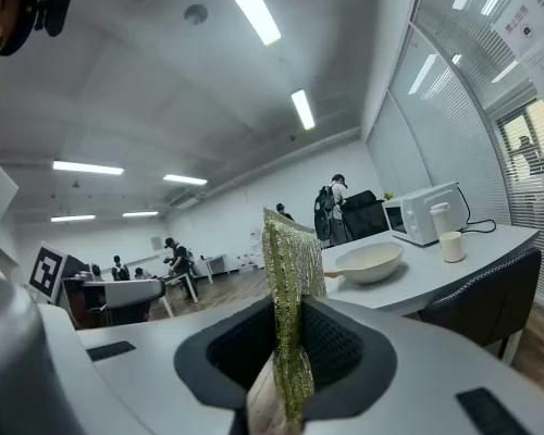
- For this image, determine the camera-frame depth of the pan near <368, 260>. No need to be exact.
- About 73 cm from the camera.
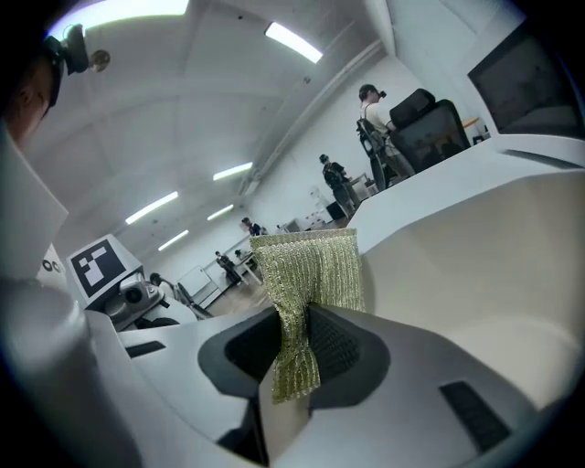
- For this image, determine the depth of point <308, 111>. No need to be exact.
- About 278 cm from the camera.
